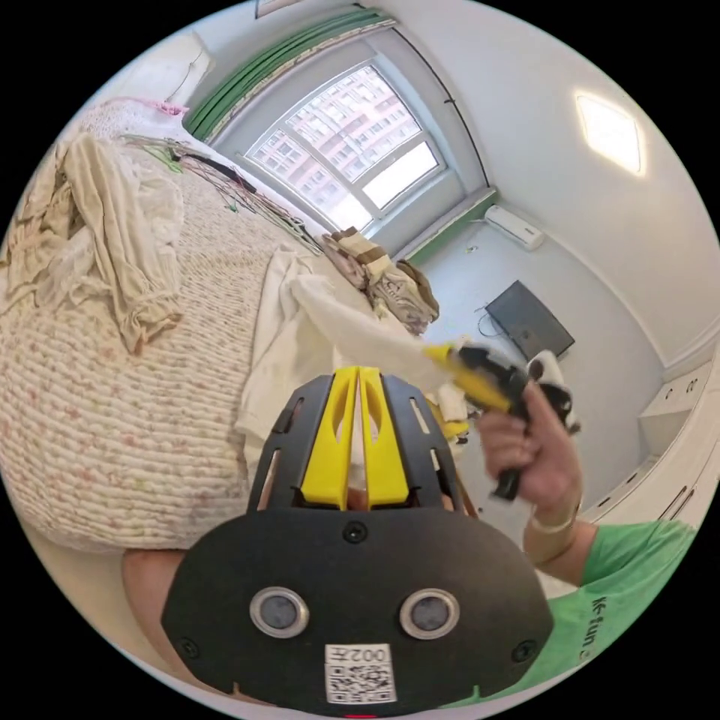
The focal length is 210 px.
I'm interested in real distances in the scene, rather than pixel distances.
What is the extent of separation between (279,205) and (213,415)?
117.8cm

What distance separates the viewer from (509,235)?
6.683 ft

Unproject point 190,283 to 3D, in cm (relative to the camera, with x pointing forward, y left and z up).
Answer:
(25.8, 28.0, 13.5)

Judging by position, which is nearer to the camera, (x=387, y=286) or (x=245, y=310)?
(x=245, y=310)

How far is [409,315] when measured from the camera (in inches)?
40.71

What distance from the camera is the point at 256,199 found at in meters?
0.722

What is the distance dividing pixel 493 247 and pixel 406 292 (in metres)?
2.276

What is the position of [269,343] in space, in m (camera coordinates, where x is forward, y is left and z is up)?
(0.333, 0.158, 0.040)

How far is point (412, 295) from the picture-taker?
37.00 inches

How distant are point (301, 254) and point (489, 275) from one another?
2370mm

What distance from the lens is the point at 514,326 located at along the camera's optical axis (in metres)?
1.840

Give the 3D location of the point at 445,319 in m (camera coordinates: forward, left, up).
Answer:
(2.438, -1.006, 0.572)

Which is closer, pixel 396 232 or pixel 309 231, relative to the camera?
pixel 309 231

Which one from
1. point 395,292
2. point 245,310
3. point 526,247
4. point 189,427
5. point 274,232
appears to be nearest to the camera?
point 189,427

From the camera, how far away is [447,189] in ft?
6.842

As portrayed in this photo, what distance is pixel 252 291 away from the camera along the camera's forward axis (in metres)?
0.385

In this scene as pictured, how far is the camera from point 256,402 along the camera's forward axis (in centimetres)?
24.8

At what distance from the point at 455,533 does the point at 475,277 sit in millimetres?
2862

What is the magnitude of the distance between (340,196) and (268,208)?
184.7 centimetres

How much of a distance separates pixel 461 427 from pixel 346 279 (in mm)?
848

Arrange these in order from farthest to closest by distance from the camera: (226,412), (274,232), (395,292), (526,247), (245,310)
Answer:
1. (526,247)
2. (395,292)
3. (274,232)
4. (245,310)
5. (226,412)

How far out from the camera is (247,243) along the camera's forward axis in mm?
488

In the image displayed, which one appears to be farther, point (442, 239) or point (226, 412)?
point (442, 239)
